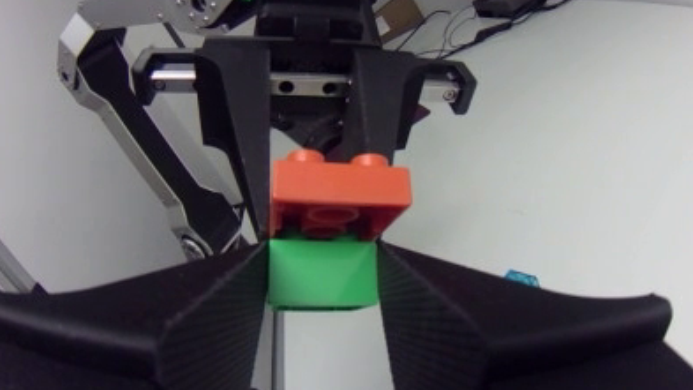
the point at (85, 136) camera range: 1712mm.
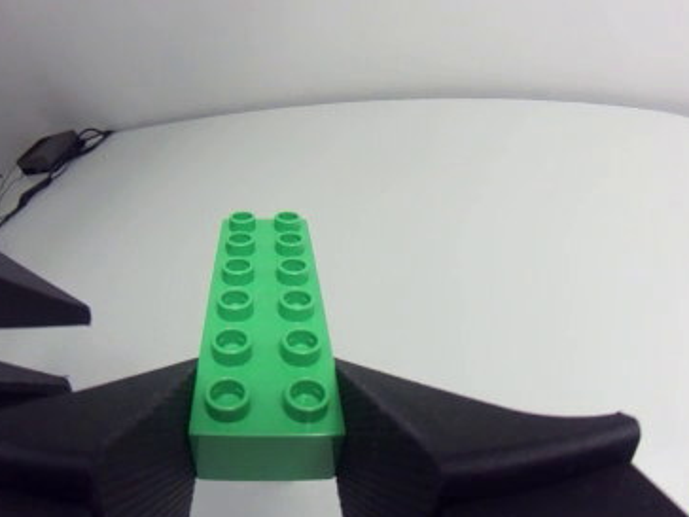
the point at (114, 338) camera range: 420mm.
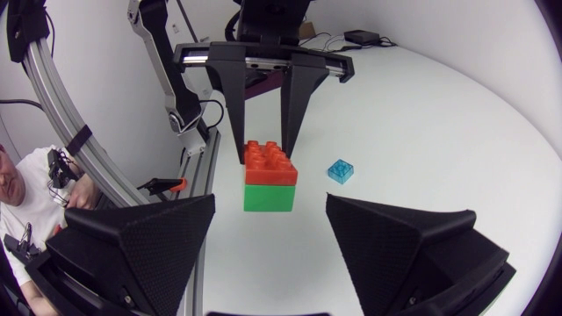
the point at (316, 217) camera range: 287mm.
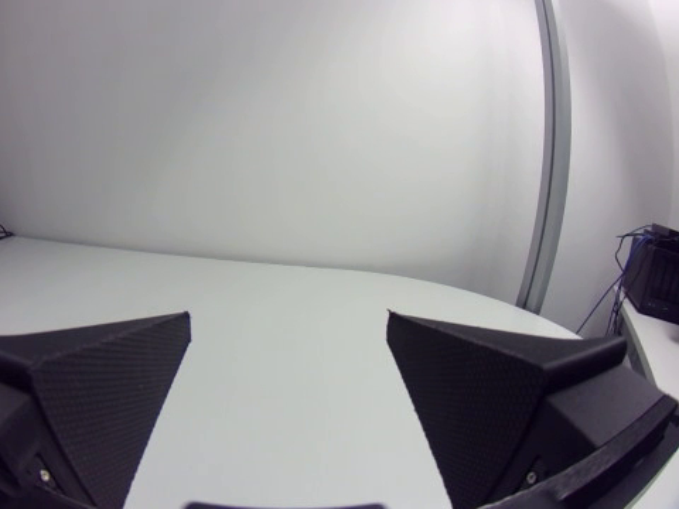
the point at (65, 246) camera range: 672mm.
